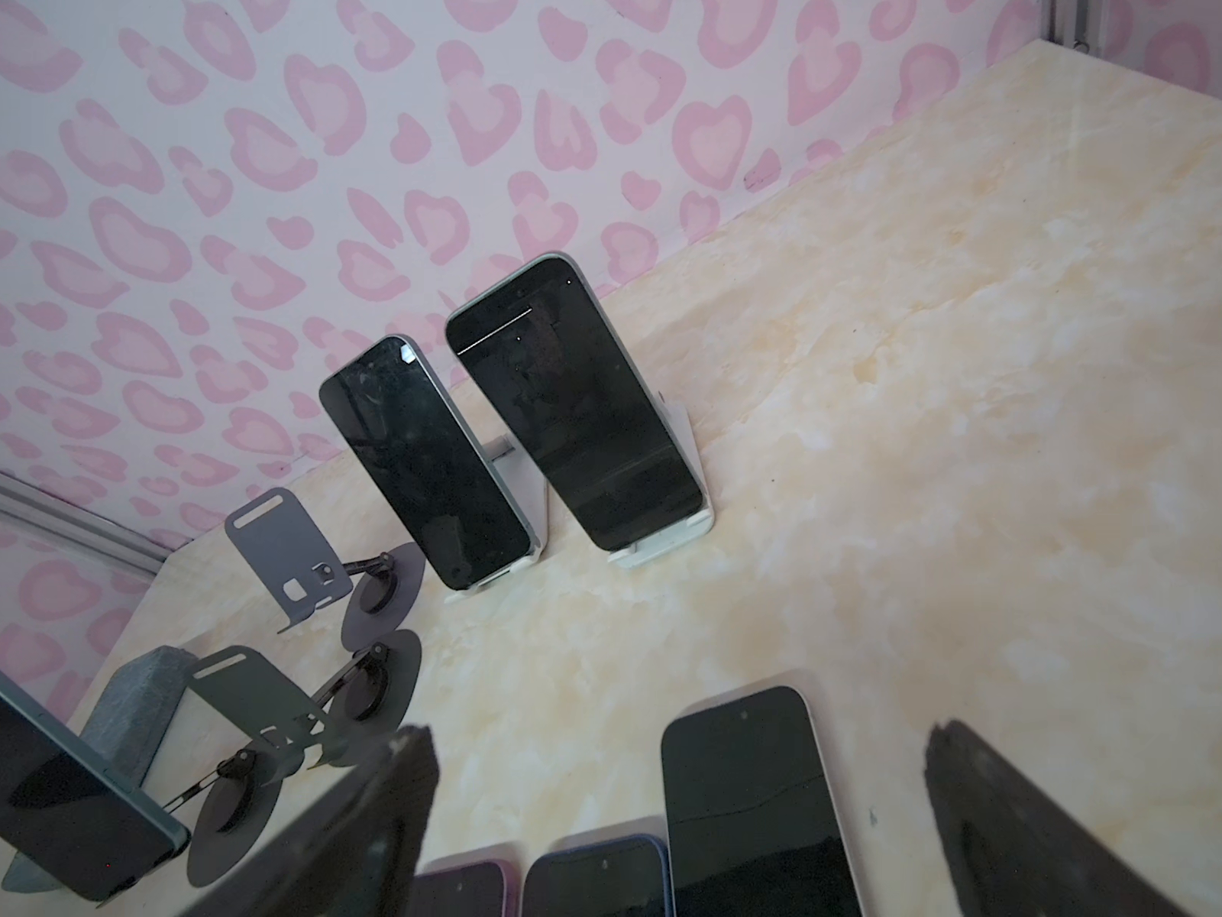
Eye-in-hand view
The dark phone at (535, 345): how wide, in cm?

7.0 cm.

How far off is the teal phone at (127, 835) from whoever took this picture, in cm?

28.8 cm.

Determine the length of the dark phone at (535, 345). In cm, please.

14.3 cm.

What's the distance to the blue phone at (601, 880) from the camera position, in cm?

21.4 cm.

